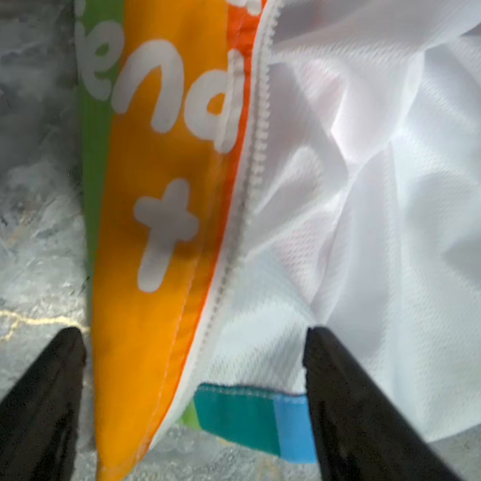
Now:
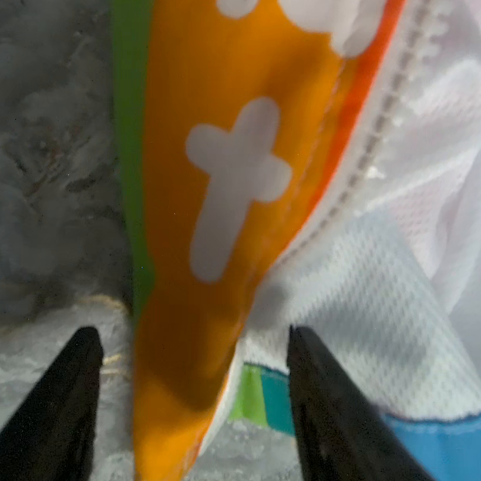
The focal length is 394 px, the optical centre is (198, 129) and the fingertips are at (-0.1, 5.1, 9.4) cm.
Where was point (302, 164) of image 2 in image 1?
[206, 216]
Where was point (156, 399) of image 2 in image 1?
[112, 400]
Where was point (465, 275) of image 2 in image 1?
[336, 295]
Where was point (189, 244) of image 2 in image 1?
[137, 273]
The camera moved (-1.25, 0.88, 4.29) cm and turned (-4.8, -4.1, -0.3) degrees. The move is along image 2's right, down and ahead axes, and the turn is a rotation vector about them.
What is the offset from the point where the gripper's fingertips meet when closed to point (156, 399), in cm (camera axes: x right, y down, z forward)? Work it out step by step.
Same point in image 1: (112, 400)
Lens distortion: small, but non-square pixels can throw off triangulation
Depth by eye: about 9.4 cm
Right of the camera: about -1.0 cm
Down from the camera: about 6.0 cm
From the fingertips = (right, down, depth) - fingertips = (-1.0, 6.0, 9.4) - (-0.1, 5.1, 9.4) = (-0.9, 0.9, 0.0) cm
If I closed now, would that point be between the fingertips? yes
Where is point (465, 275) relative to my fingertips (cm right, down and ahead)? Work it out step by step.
Same point in image 1: (336, 295)
Lens distortion: small
Corrected for the turn = (336, 295) rotated by (4.8, 4.1, 0.3) degrees = (363, 262)
Shift in x = 363 - 465 = -102 px
Pixels from centre = 363 - 198 = 165 px
Depth = (focal length * move right - pixels from centre * move ahead) / shift = (394 * (-1.25) - 165 * 4.29) / (-102) = (-492.5 - 707.85) / (-102) = -1200.35 / (-102) = 11.8 cm
Right of the camera: about 8.0 cm
Down from the camera: about 4.1 cm
From the fingertips = (right, down, depth) - fingertips = (8.0, 4.1, 11.8) - (-0.1, 5.1, 9.4) = (8.1, -1.0, 2.4) cm
If I closed now, would that point be between the fingertips? no
